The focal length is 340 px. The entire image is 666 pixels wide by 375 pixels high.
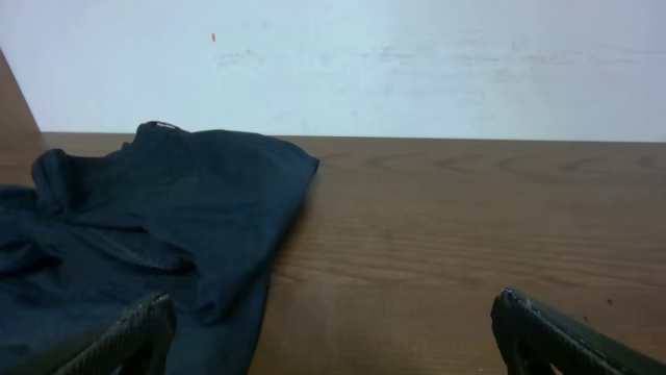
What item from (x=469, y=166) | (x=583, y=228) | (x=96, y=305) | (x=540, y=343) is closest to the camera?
(x=540, y=343)

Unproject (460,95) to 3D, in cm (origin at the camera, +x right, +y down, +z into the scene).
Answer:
(21.3, -15.8, 57.3)

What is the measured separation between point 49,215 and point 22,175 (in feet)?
0.986

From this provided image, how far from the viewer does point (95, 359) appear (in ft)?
0.219

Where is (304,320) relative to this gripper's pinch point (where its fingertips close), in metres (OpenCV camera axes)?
(-0.025, 0.076, 0.186)

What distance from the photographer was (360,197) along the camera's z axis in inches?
17.43

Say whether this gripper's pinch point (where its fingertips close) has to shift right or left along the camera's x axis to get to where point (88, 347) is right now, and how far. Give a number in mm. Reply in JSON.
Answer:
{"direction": "left", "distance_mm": 47}

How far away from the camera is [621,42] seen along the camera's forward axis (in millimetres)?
529

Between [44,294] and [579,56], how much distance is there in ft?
2.420

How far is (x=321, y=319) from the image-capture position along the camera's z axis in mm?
282

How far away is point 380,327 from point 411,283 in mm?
59

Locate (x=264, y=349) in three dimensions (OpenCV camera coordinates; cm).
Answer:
(-5.4, 12.3, 25.8)

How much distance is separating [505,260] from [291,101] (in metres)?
0.417

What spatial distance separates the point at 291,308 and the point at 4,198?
10.14 inches

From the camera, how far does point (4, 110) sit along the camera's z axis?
58.2 cm

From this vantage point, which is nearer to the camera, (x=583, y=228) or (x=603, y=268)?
(x=603, y=268)

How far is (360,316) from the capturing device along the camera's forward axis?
0.285m

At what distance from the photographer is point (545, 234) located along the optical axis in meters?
0.383

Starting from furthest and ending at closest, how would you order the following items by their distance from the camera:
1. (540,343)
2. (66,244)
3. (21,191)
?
(21,191) > (66,244) > (540,343)

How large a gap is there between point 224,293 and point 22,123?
2.123ft

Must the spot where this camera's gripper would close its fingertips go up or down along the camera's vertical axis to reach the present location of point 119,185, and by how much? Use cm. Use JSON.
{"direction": "up", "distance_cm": 3.6}

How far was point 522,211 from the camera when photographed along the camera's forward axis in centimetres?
42.0

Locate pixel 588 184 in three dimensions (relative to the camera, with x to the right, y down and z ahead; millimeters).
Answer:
(362, -5, 479)

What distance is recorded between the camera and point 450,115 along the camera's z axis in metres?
0.592

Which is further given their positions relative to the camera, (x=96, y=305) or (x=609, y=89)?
(x=609, y=89)

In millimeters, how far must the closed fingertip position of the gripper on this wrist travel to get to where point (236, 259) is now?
176

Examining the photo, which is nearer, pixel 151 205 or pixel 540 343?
pixel 540 343
